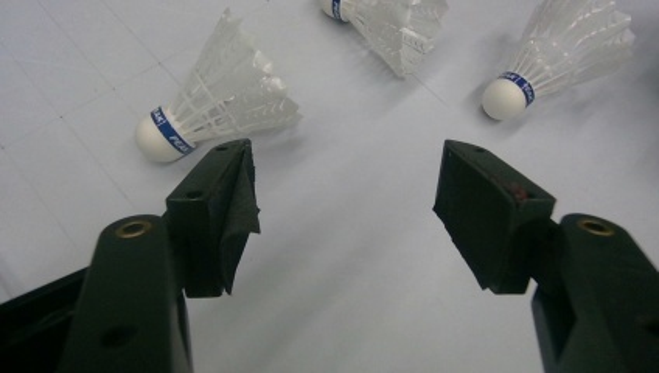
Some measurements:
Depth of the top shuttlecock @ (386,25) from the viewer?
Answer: 19.1 cm
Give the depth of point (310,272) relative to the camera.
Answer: 17.3 cm
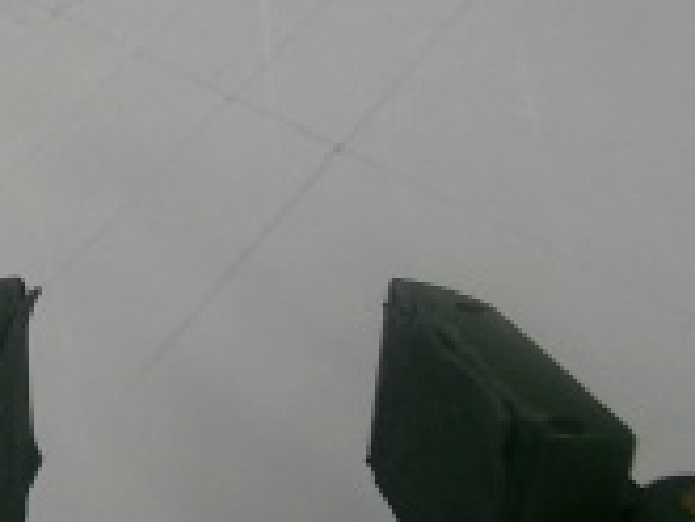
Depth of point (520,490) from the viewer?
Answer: 7.9 cm
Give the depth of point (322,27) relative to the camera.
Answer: 24.0 cm
